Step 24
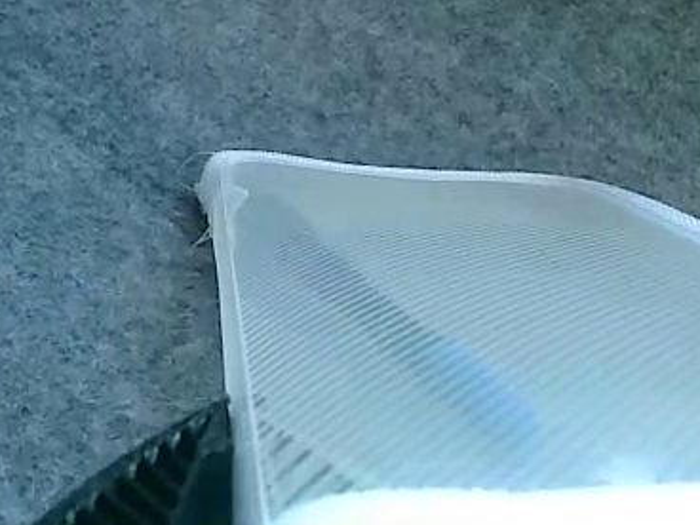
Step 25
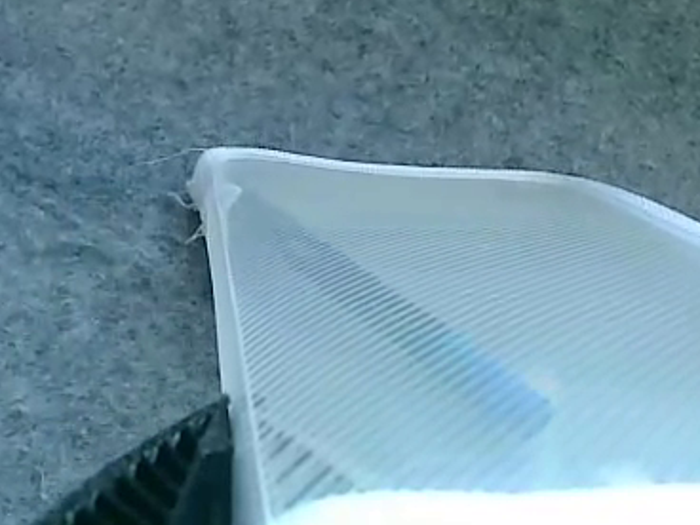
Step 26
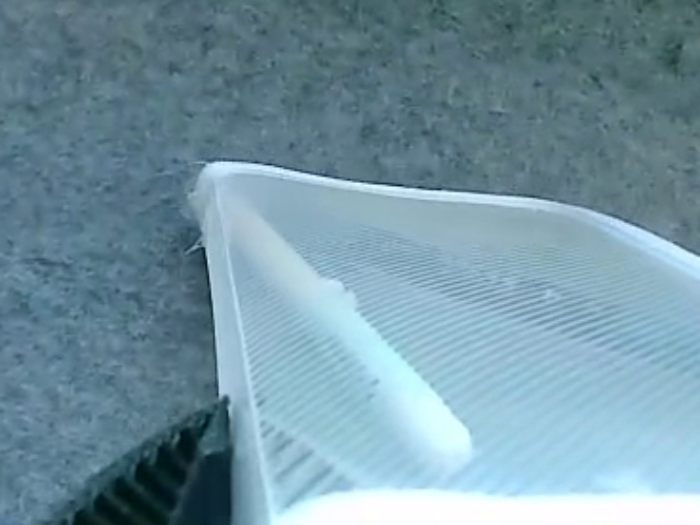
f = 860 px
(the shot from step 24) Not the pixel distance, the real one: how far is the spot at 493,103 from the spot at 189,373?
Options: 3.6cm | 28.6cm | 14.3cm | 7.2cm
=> 14.3cm
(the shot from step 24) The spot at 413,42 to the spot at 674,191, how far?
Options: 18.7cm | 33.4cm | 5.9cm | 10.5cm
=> 10.5cm
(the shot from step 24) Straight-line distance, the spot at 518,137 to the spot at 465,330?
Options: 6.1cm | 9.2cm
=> 9.2cm
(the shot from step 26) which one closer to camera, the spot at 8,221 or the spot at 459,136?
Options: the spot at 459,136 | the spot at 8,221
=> the spot at 8,221
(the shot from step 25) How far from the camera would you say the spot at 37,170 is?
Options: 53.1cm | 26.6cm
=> 26.6cm
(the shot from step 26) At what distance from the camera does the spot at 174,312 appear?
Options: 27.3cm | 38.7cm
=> 27.3cm
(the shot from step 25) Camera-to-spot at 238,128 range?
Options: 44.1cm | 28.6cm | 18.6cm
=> 28.6cm
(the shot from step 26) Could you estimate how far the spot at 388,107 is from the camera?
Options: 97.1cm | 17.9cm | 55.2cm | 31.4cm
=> 31.4cm
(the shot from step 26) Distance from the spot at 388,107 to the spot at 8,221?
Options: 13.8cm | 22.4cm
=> 13.8cm
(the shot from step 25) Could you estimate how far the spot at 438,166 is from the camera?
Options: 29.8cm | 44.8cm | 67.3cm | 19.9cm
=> 29.8cm
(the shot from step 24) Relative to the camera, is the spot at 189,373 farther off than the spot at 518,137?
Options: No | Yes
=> No
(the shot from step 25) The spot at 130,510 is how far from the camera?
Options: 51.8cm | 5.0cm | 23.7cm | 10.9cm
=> 10.9cm
